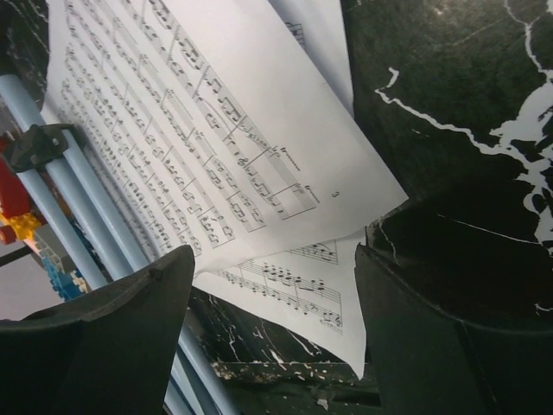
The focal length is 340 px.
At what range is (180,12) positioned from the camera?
0.153 metres

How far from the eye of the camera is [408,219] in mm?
137

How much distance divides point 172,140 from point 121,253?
5.47 inches

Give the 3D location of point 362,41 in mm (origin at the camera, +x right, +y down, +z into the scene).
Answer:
(30, -59, 117)

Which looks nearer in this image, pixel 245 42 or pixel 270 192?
pixel 245 42

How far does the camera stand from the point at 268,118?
0.500ft

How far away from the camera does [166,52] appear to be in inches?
6.83

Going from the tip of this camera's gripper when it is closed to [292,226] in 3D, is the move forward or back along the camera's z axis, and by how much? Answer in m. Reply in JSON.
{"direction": "forward", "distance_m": 0.030}

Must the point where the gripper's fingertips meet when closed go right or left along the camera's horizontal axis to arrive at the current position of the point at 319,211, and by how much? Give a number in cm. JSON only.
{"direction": "right", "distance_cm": 2.2}

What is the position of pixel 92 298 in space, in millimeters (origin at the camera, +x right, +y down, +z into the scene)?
(-48, 23, 87)

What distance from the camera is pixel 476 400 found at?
0.063 m

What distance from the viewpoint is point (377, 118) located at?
0.126 meters

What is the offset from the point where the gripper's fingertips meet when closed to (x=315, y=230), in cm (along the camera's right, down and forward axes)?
(2.1, -1.0, 2.1)

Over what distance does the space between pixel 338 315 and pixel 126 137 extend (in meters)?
0.192

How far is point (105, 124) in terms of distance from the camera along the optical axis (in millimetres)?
260

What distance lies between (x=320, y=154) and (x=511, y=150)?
0.223ft

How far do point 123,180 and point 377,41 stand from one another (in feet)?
0.780

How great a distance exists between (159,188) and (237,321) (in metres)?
0.120

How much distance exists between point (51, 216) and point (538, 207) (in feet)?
1.059

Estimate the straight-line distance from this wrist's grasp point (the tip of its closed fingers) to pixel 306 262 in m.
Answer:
0.042

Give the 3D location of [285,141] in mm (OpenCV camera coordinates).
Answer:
(4, -31, 153)

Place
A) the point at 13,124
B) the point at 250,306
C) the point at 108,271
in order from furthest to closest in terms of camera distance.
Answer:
the point at 13,124 → the point at 108,271 → the point at 250,306

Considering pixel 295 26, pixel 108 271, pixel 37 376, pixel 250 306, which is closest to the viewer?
pixel 37 376

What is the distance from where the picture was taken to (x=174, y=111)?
7.63 inches

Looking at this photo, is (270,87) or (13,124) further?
(13,124)

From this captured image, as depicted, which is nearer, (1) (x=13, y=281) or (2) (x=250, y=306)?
(2) (x=250, y=306)

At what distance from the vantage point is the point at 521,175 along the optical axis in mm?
106
